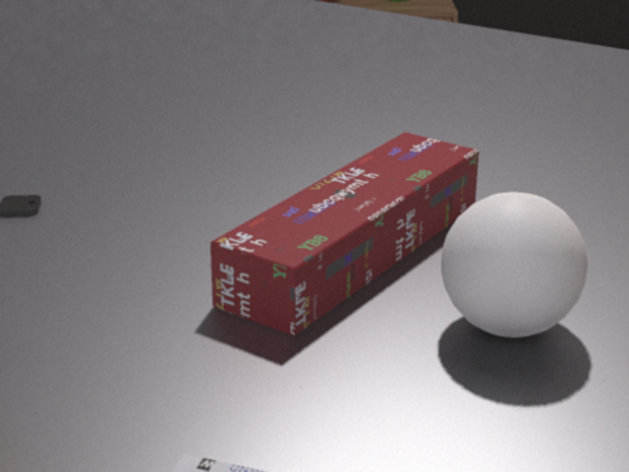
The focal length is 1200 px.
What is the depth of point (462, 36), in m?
0.998
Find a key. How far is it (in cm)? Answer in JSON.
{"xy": [20, 206], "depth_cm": 68.1}
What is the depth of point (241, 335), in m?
0.560
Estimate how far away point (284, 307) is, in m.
0.555
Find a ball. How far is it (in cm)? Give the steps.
Location: (514, 265)
Edge pixels: (441, 265), (587, 265)
Size in the image = 587 − 441 = 146 px
True size ≈ 6.5 cm
Distance from the camera = focal length × true size ÷ size in the image = 1200 × 6.5 ÷ 146 = 53.4 cm
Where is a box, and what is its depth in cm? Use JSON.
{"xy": [341, 231], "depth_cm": 57.8}
